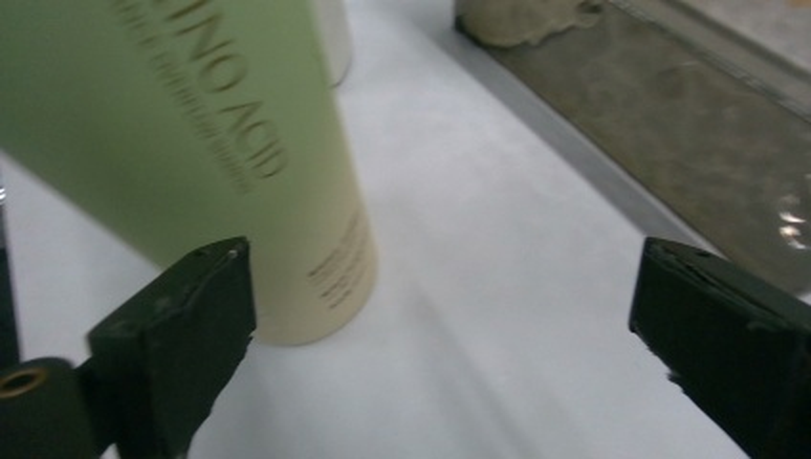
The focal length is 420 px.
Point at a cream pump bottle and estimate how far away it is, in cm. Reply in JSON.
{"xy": [171, 119], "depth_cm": 8.0}
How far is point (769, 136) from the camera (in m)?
0.150
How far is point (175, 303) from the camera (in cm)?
6.4
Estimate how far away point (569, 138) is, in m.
0.239
